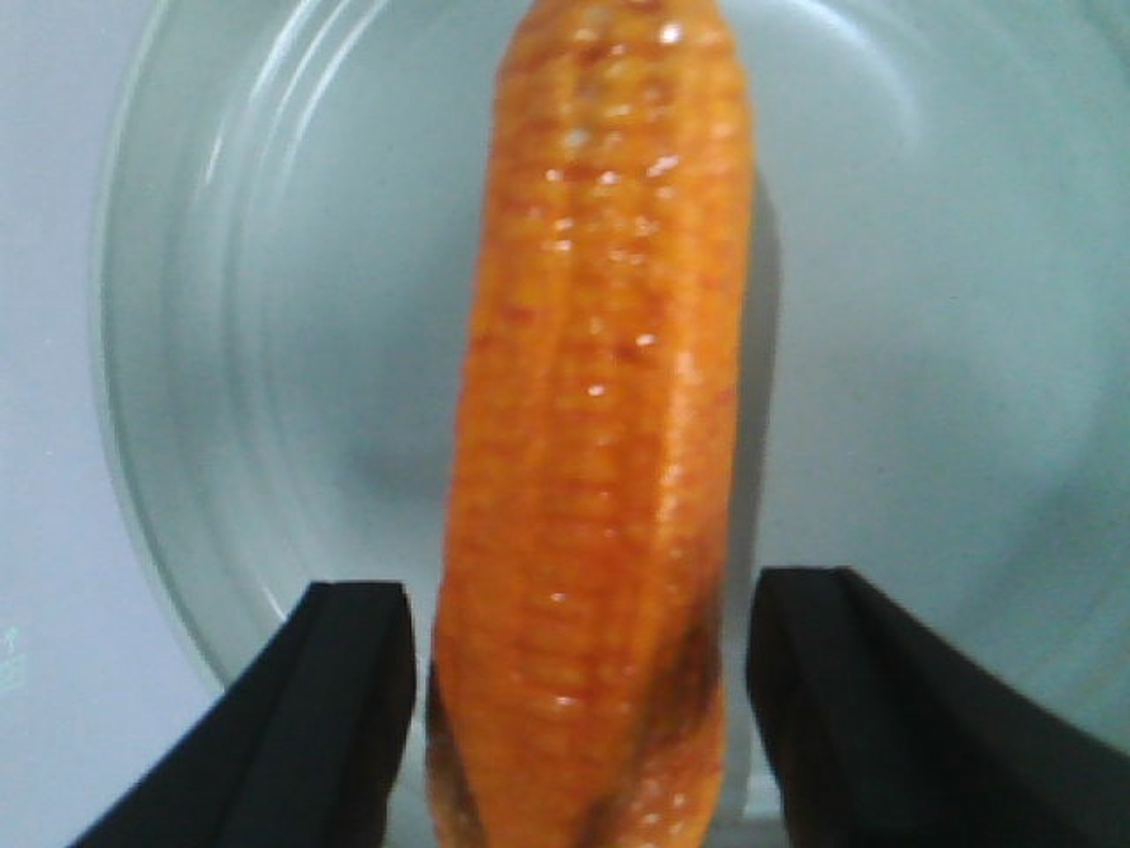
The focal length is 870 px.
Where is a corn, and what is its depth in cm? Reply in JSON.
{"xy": [594, 442], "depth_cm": 11.4}
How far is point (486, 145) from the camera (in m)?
0.157
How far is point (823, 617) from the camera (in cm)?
10.4
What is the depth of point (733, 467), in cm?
14.8
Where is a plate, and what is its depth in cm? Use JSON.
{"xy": [267, 354], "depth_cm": 17.1}
